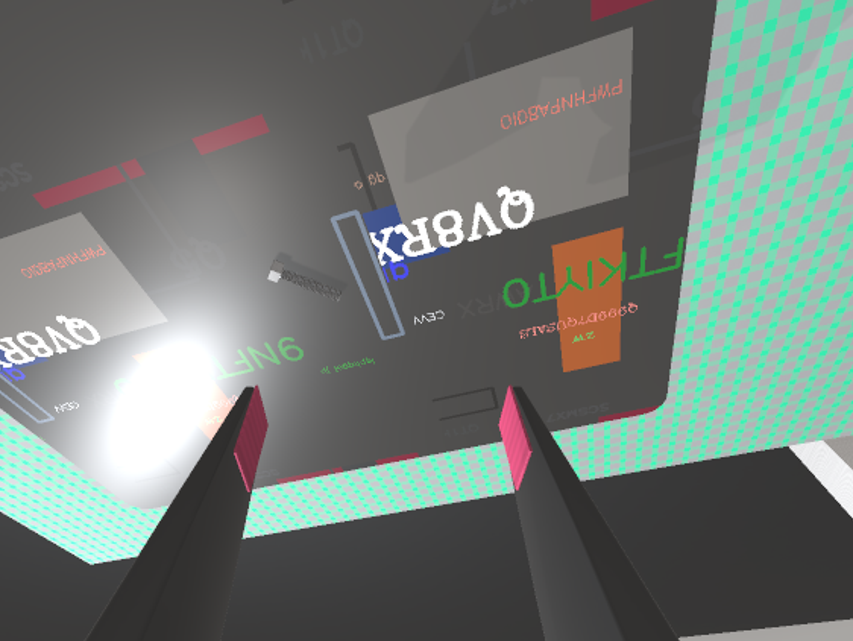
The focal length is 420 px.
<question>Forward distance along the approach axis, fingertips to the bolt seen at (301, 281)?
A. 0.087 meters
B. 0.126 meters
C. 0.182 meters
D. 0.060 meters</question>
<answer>A.</answer>
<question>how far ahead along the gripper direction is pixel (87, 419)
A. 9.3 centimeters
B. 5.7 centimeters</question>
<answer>A.</answer>
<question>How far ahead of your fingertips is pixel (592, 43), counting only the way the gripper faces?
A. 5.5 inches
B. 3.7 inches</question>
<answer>B.</answer>
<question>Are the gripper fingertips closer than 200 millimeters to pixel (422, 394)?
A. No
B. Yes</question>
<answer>B.</answer>
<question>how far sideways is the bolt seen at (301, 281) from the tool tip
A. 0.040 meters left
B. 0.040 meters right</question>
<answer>A.</answer>
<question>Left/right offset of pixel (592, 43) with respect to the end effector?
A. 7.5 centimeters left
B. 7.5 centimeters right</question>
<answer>B.</answer>
